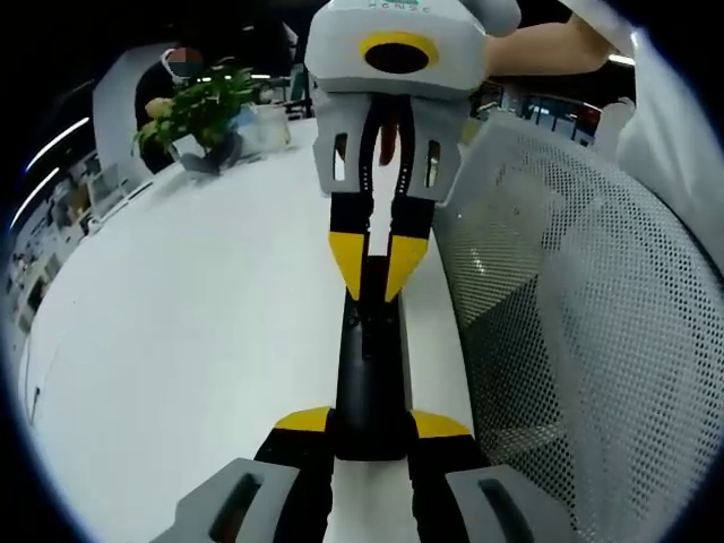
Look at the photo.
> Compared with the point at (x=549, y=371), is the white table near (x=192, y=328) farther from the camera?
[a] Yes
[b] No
a
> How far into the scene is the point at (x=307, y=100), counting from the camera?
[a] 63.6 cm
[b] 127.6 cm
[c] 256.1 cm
b
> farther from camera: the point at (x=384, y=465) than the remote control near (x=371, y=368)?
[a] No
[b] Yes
a
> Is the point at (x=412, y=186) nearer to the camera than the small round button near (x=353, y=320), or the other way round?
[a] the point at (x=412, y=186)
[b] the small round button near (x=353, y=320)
a
